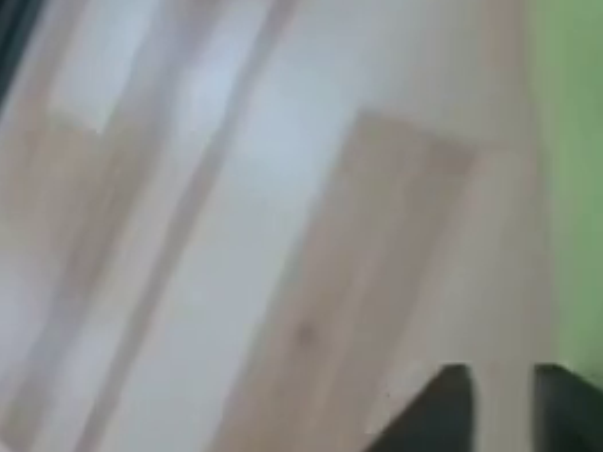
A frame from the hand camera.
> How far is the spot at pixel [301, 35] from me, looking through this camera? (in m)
0.213 metres.
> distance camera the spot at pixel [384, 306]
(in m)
0.180 metres.
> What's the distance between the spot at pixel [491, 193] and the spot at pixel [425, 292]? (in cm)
2.8 centimetres.
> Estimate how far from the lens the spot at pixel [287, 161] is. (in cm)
20.6 centimetres.
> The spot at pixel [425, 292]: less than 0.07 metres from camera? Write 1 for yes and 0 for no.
0
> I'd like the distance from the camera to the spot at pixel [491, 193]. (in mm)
170 millimetres.
